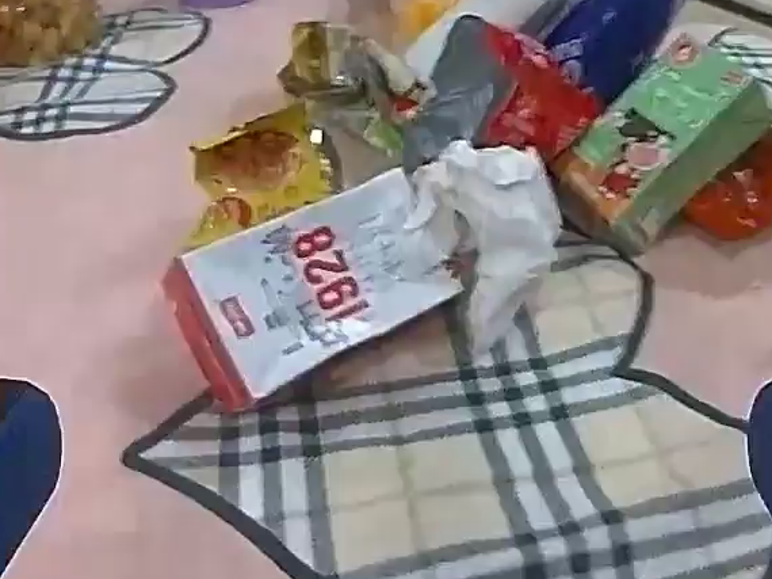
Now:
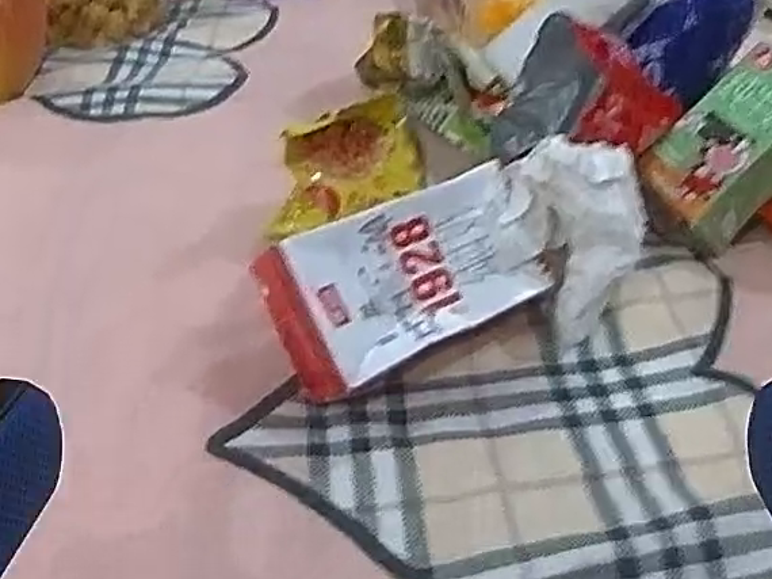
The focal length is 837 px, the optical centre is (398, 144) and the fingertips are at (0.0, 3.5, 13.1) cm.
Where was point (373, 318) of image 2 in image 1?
[277, 328]
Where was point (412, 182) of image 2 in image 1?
[322, 191]
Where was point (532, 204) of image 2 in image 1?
[437, 209]
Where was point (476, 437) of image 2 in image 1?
[386, 444]
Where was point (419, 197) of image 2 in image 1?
[323, 206]
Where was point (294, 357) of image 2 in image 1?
[203, 369]
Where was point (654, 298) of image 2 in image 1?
[574, 299]
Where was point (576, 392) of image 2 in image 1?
[489, 396]
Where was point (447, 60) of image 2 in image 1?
[368, 66]
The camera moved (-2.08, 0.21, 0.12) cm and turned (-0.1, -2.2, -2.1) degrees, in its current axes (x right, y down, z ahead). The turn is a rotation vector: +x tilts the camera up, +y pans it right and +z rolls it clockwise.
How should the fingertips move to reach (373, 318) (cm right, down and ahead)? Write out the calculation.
Match in image 1: (277, 328)
Lens distortion: small
Without the rotation = (277, 328) rotated by (0.1, 2.2, 2.1) degrees = (303, 322)
Parallax in x = 303 - 373 = -70 px
Pixels from centre = 303 - 398 = -95 px
Depth = (focal length × move right - pixels from centre × move ahead) / parallax = (837 × (-2.08) - (-95) × 0.12) / (-70) = (-1740.96 - (-11.4)) / (-70) = -1729.56 / (-70) = 24.7 cm
Right of the camera = (x - centre x) × depth / focal length = (373 - 398) × 24.7 / 837 = -0.7 cm
Down from the camera = (y - centre y) × depth / focal length = (318 - 144) × 24.7 / 837 = 5.1 cm
From the fingertips = (right, down, depth) - fingertips = (-0.7, 5.1, 24.7) - (0.0, 3.5, 13.1) = (-0.7, 1.6, 11.6) cm
If I closed now, would that point be between the fingertips? no
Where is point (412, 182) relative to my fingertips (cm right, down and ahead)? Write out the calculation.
Match in image 1: (322, 191)
Lens distortion: small
Without the rotation = (322, 191) rotated by (0.1, 2.2, 2.1) degrees = (353, 187)
Parallax in x = 353 - 412 = -59 px
Pixels from centre = 353 - 398 = -45 px
Depth = (focal length × move right - pixels from centre × move ahead) / parallax = (837 × (-2.08) - (-45) × 0.12) / (-59) = (-1740.96 - (-5.4)) / (-59) = -1735.56 / (-59) = 29.4 cm
Right of the camera = (x - centre x) × depth / focal length = (412 - 398) × 29.4 / 837 = 0.5 cm
Down from the camera = (y - centre y) × depth / focal length = (182 - 144) × 29.4 / 837 = 1.3 cm
From the fingertips = (right, down, depth) - fingertips = (0.5, 1.3, 29.4) - (0.0, 3.5, 13.1) = (0.5, -2.2, 16.3) cm
If I closed now, would that point be between the fingertips? no
